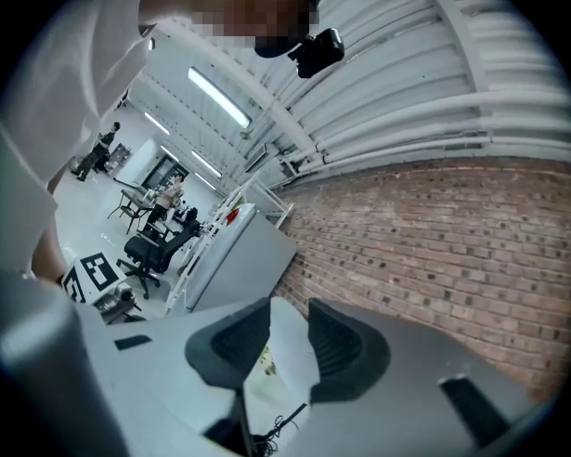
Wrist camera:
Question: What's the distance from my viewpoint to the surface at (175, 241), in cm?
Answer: 161.7 cm.

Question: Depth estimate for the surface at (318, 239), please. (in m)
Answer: 1.271 m.

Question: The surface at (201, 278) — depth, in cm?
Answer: 92.7 cm.

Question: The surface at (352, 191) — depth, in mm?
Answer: 1253 mm.

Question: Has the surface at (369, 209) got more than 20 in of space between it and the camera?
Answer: Yes.

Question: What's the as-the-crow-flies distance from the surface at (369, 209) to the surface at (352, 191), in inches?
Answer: 12.4 in.

